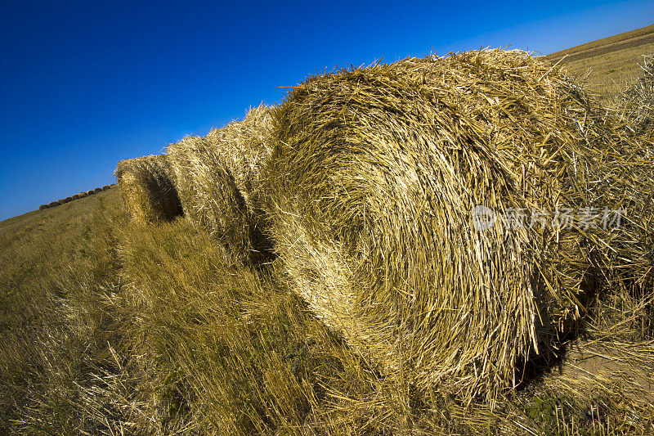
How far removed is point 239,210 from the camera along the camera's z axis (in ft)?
13.7

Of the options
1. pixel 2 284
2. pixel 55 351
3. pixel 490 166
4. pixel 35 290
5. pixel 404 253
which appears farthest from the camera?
pixel 2 284

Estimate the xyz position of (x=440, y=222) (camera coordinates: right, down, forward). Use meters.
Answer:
(0.80, 0.03, 1.98)

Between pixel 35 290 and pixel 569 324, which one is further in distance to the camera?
pixel 35 290

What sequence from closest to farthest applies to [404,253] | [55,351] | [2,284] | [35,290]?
[404,253]
[55,351]
[35,290]
[2,284]

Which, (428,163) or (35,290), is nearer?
(428,163)

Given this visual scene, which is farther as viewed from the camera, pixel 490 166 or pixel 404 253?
pixel 404 253

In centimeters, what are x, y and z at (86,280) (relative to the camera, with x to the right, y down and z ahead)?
(-462, 119, 539)

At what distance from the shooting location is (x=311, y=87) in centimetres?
287

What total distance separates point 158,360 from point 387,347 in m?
2.43

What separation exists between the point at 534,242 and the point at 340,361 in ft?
6.30

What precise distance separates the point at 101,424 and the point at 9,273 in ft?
27.8

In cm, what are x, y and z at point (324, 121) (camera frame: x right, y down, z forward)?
(-2, -96, 280)

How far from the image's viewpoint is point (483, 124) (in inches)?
76.5

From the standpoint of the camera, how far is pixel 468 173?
1854 millimetres

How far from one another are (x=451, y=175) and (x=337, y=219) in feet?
4.32

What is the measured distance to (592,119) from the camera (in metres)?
2.08

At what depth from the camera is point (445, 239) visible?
1.96 metres

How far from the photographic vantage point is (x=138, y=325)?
3770mm

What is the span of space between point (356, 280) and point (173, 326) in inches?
89.3

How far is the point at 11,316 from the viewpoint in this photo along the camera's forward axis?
16.1 feet

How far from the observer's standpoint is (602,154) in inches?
80.1

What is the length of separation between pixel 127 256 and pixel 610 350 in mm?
7809
